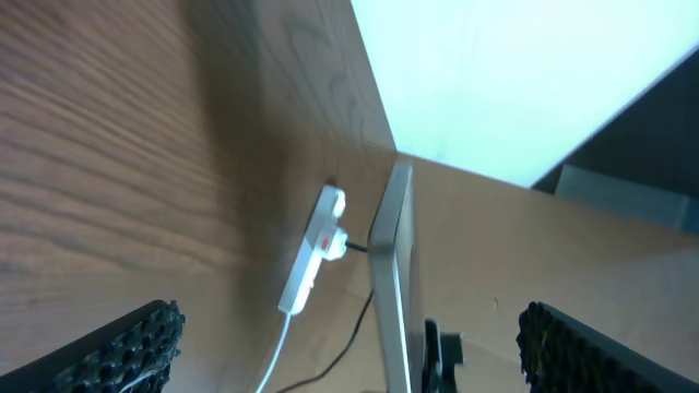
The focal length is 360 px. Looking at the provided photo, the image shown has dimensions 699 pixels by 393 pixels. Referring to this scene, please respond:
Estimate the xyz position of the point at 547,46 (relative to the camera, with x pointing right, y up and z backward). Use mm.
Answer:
(218, 168, -393)

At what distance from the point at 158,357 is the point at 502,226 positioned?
2.915ft

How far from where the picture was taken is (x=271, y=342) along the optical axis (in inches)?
22.51

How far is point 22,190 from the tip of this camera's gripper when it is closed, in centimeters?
18.6

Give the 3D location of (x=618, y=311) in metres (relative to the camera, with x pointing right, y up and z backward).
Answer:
(0.583, -0.251, -0.768)

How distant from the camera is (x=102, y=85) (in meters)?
0.20

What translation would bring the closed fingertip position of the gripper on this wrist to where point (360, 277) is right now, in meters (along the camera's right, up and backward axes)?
(0.024, -0.181, -0.849)

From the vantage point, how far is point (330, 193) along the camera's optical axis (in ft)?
1.82

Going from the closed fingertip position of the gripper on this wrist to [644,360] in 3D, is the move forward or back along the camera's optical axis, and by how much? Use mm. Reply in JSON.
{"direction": "back", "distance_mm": 30}

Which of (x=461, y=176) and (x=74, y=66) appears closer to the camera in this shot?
(x=74, y=66)

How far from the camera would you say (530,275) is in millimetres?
830

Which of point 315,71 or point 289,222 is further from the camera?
point 289,222

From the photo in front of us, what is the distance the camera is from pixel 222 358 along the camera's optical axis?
16.91 inches

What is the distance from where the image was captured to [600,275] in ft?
2.60

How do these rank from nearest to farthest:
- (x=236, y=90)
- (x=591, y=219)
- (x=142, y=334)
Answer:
(x=142, y=334), (x=236, y=90), (x=591, y=219)

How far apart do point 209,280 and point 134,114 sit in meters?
0.19

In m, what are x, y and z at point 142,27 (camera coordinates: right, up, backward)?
(-0.123, 0.099, -0.205)

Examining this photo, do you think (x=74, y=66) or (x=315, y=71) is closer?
(x=74, y=66)

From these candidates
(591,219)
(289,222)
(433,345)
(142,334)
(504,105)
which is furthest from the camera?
(591,219)

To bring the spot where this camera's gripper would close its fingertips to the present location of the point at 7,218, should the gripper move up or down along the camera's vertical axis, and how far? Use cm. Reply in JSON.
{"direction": "up", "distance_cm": 2.3}

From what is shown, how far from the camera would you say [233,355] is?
455mm

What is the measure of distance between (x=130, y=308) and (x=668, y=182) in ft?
3.33

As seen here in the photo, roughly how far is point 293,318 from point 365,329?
0.34 meters

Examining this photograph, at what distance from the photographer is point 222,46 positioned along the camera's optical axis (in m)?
0.27

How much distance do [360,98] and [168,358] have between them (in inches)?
21.45

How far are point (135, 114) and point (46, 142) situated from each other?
0.171 feet

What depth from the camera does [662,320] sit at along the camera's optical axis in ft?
2.44
